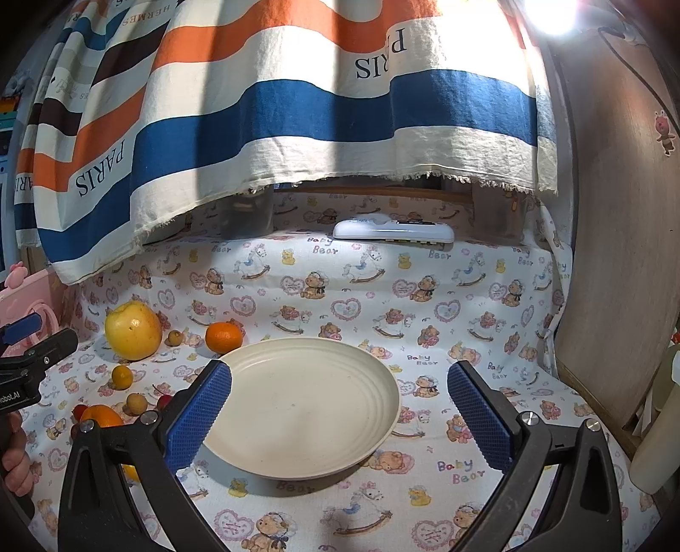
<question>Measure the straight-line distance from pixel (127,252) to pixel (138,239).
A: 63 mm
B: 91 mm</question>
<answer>B: 91 mm</answer>
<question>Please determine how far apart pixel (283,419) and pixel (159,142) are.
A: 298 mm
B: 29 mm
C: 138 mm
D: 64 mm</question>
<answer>A: 298 mm</answer>
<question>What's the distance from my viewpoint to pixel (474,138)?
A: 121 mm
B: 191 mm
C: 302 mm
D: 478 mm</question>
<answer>B: 191 mm</answer>
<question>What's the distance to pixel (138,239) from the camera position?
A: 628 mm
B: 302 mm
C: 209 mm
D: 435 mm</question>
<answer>C: 209 mm</answer>
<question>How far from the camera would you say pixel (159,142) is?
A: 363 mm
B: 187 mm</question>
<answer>B: 187 mm</answer>
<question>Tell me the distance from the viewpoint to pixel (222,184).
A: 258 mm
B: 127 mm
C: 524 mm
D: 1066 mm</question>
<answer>A: 258 mm</answer>
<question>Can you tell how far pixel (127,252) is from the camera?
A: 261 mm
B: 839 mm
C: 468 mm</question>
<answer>A: 261 mm</answer>
